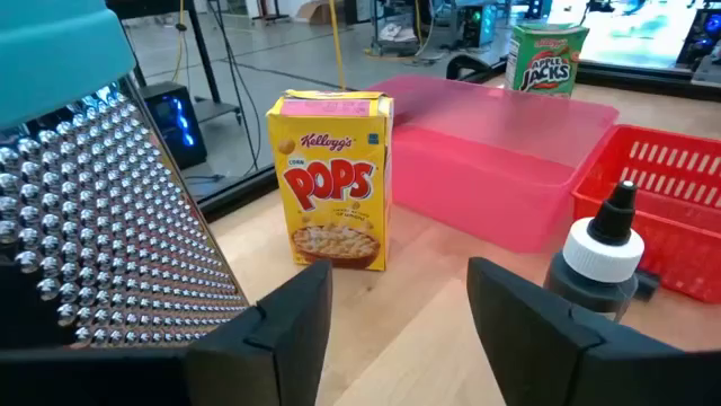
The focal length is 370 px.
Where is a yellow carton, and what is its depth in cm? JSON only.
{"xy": [329, 128], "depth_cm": 22.1}
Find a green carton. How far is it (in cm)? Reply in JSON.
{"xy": [546, 44], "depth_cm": 39.6}
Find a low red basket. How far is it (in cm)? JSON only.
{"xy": [669, 161], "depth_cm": 31.9}
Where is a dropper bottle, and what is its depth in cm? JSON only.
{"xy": [592, 277], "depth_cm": 15.3}
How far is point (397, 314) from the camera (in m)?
0.248
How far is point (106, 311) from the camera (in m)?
0.087
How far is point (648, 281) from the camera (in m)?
0.234
